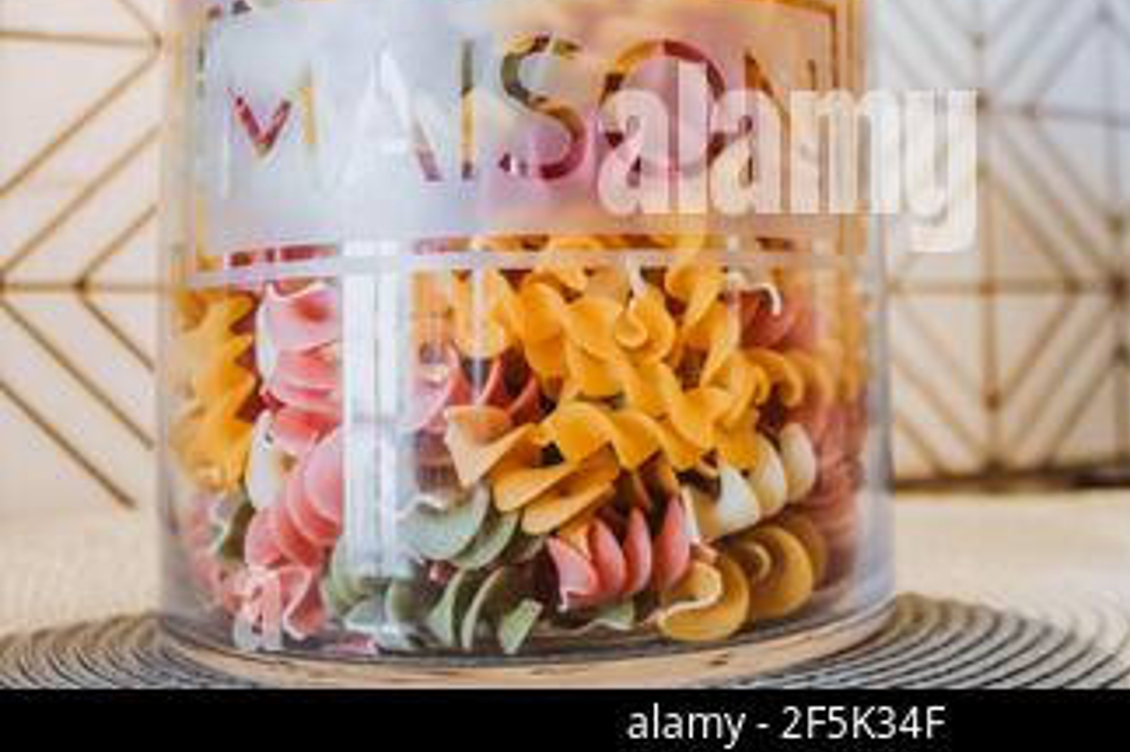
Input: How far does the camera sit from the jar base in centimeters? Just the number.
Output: 35.8
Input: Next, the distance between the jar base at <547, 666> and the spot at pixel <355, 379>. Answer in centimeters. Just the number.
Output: 5.3
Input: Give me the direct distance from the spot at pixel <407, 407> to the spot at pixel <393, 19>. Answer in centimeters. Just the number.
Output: 6.1
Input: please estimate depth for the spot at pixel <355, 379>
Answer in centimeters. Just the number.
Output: 36.8
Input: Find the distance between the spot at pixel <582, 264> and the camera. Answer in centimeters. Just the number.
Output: 36.5
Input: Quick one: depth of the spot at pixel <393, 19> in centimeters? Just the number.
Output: 37.2
